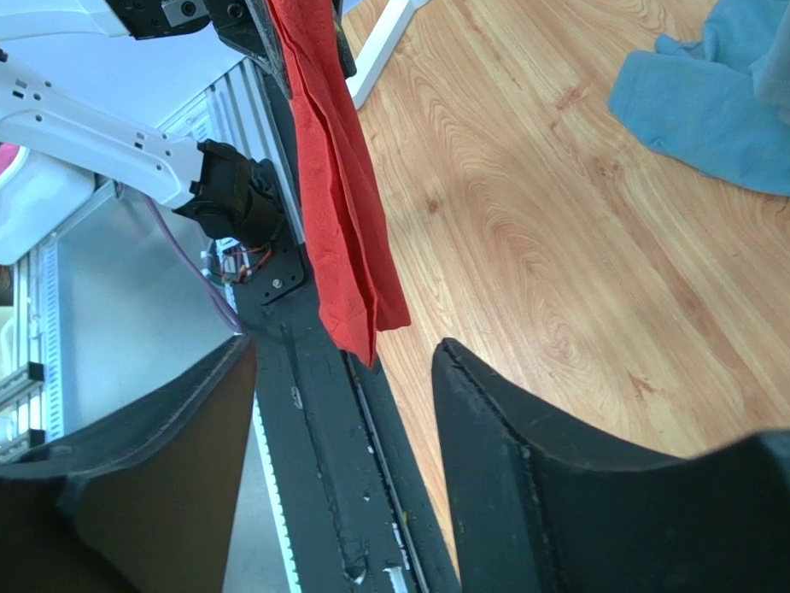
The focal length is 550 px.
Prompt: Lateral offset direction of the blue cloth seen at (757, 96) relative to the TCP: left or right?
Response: Looks like right.

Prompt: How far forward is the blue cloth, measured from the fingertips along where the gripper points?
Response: About 9.7 inches.

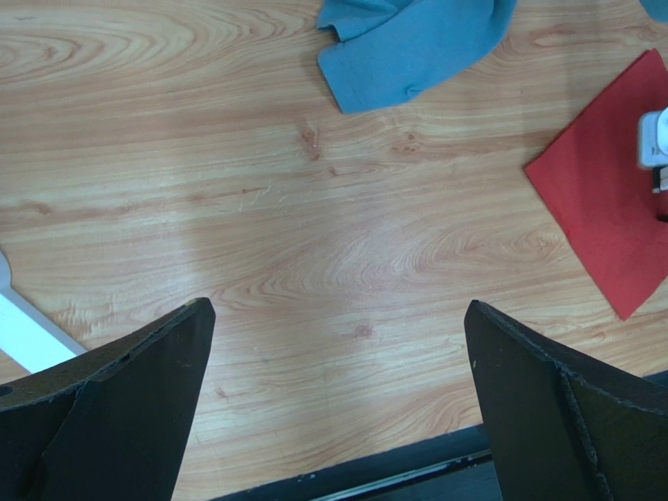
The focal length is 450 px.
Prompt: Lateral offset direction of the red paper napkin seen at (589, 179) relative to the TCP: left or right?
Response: Looks like right.

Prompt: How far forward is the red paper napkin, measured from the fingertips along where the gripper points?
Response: About 10.5 inches.

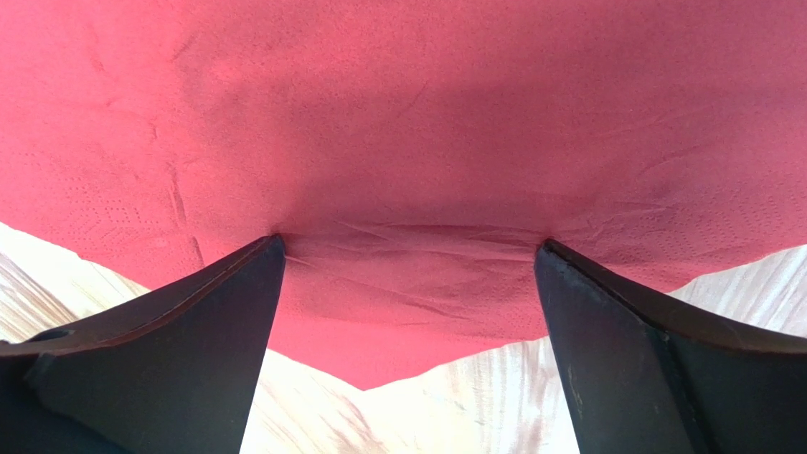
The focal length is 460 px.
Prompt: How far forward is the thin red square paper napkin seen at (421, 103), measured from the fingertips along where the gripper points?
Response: About 0.3 inches.

